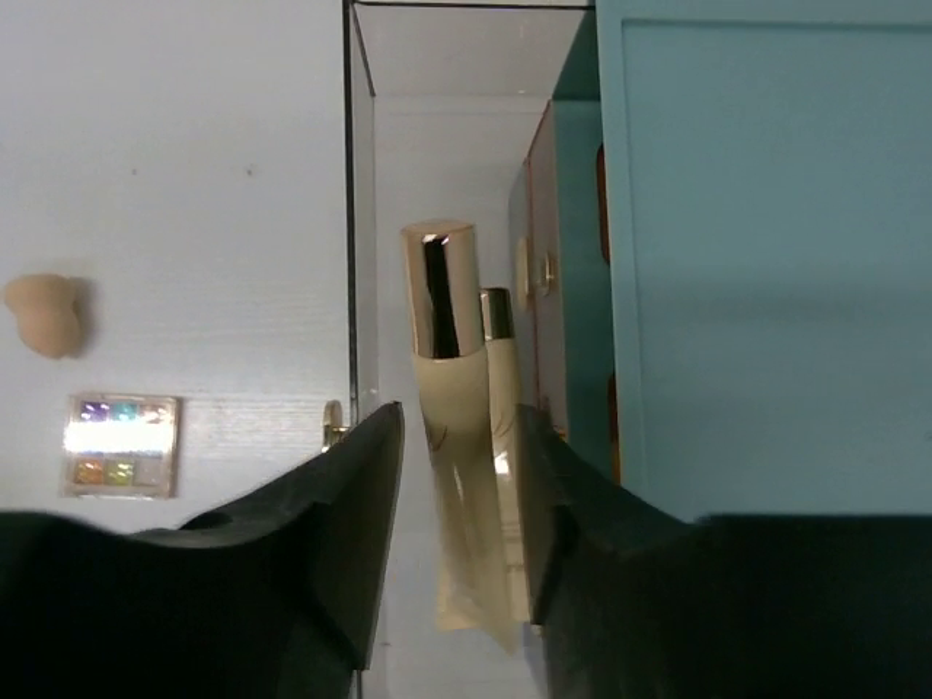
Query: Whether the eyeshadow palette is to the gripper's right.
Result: nope
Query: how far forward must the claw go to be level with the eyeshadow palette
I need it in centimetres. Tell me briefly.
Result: The eyeshadow palette: 12.0 cm.
